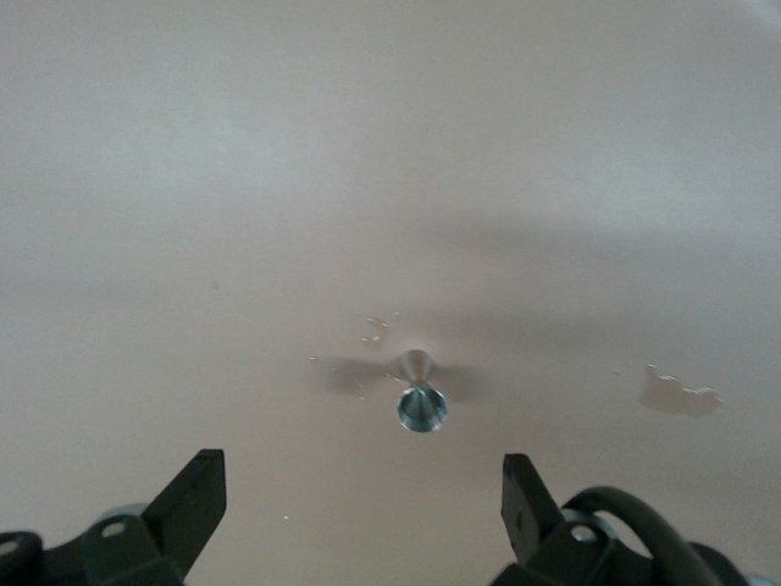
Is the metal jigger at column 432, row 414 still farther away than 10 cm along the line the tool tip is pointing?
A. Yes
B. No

A. Yes

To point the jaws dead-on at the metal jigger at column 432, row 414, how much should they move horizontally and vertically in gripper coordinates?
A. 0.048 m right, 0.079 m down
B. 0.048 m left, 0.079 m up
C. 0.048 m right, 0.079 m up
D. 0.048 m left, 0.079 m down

A. 0.048 m right, 0.079 m down

